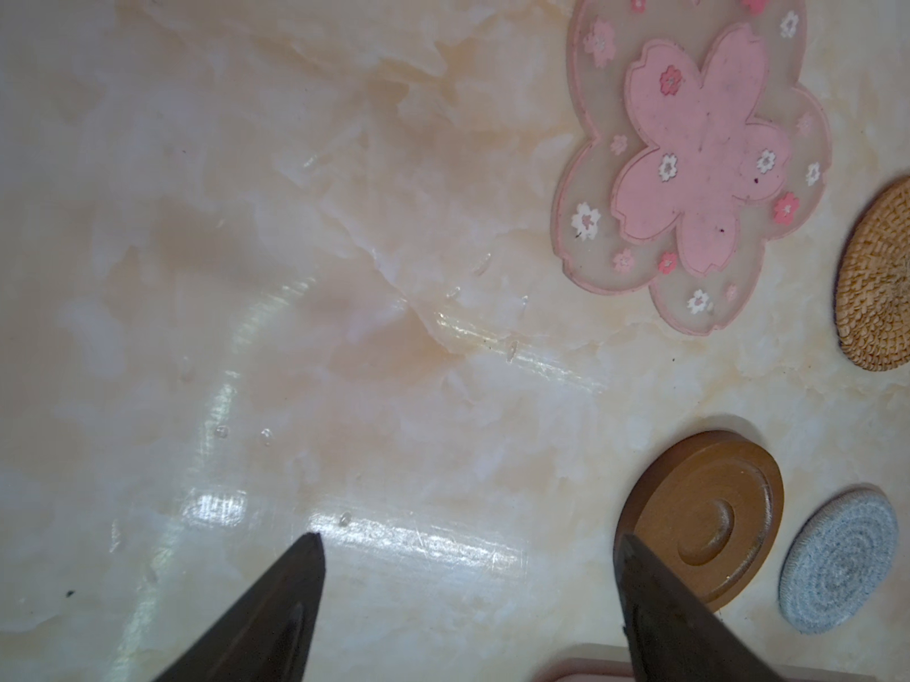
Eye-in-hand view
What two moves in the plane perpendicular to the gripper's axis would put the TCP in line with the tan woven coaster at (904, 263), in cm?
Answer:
right by 25.6, up by 2.2
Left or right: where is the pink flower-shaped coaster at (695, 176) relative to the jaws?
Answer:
right
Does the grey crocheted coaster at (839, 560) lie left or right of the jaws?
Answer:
right
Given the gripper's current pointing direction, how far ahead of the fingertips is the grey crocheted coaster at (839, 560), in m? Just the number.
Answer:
0.107
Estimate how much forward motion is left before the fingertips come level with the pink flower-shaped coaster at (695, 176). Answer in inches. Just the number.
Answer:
4.9
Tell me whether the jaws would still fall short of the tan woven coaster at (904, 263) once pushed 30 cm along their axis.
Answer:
No
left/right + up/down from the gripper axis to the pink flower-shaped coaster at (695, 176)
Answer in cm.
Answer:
right by 10.6, up by 7.0
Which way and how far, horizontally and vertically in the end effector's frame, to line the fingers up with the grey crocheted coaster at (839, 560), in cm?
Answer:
right by 26.0, down by 16.3
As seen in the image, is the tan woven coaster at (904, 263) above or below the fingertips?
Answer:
Above
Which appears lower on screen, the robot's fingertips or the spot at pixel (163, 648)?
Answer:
The spot at pixel (163, 648)
